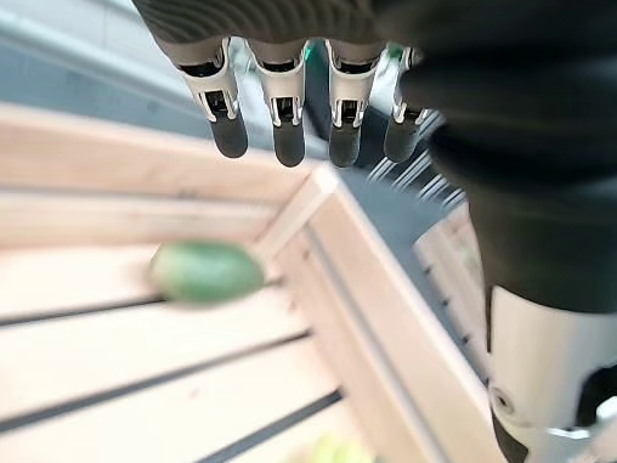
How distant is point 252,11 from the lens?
0.07 meters

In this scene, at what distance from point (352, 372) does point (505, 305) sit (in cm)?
30.9

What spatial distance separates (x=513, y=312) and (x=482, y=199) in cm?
2.5

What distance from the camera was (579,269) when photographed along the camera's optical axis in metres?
0.06

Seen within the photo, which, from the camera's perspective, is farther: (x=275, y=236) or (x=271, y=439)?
(x=275, y=236)

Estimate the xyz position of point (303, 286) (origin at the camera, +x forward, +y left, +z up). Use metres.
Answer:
(0.395, 0.006, -0.058)

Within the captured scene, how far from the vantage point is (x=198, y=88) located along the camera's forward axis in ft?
0.46

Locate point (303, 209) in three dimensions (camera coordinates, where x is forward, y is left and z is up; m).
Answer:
(0.369, 0.005, 0.020)

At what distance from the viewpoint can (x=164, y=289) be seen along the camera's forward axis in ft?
1.02

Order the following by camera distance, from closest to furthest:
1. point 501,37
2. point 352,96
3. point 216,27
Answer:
point 501,37 < point 216,27 < point 352,96

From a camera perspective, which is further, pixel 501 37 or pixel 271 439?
pixel 271 439

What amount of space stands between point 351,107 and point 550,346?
12.2cm

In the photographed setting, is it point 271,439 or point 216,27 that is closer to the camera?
point 216,27

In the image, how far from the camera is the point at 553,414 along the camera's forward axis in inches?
3.01

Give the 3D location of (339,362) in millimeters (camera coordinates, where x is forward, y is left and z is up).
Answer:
(366, -31, -131)

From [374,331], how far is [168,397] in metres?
0.18

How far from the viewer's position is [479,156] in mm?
60

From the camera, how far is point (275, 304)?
0.38 meters

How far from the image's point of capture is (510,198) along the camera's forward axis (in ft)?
0.19

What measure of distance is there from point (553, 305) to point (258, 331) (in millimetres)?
314

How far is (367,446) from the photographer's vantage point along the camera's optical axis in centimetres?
33.4

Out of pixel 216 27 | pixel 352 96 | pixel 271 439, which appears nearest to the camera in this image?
pixel 216 27
